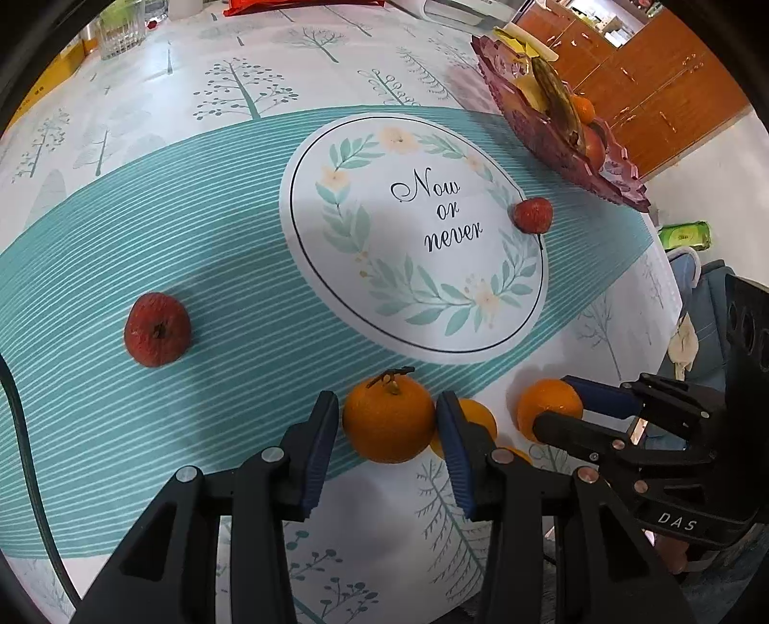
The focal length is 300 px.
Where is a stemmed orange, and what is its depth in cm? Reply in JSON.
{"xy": [387, 415], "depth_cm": 10.6}
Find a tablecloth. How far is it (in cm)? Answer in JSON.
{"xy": [193, 230], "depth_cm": 13.0}
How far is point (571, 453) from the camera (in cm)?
11.2
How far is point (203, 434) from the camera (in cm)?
11.0
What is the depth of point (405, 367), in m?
0.142
